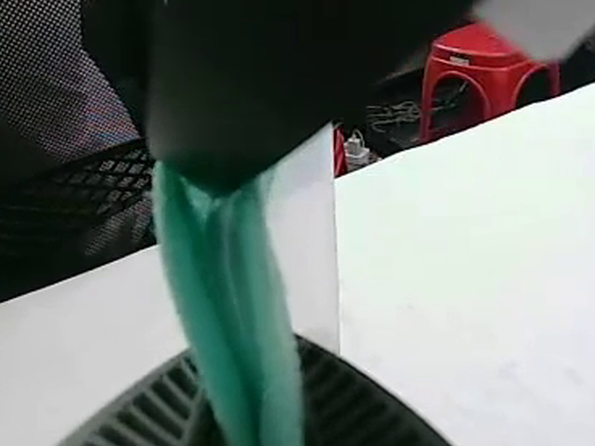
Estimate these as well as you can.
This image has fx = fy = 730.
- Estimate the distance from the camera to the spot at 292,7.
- 7.9 cm
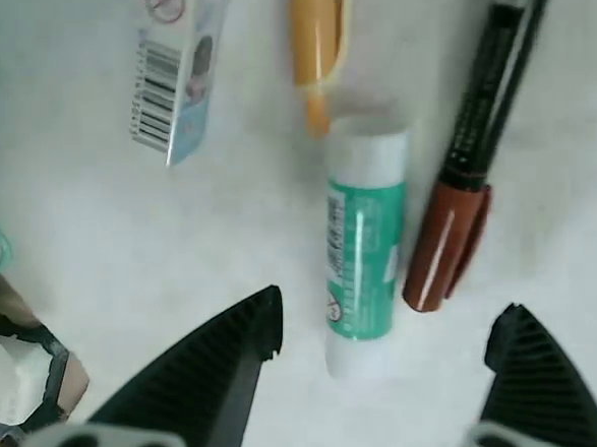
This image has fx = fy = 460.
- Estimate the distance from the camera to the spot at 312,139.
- 13.9 cm
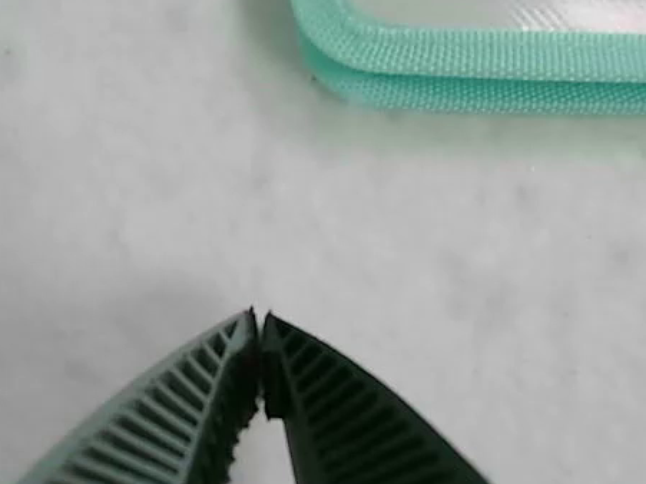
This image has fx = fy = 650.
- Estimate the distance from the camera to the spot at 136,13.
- 18.4 cm
